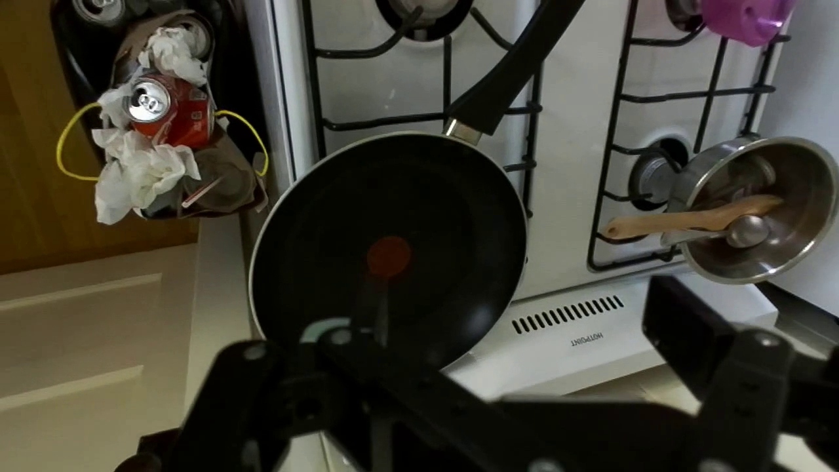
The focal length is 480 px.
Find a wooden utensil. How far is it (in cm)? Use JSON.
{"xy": [709, 220], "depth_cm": 53.9}
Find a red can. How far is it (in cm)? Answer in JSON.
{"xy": [167, 103], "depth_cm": 57.8}
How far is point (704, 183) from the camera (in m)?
0.517
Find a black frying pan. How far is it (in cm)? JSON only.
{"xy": [391, 243], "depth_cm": 47.9}
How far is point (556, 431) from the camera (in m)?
0.087
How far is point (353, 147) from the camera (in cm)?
37.8
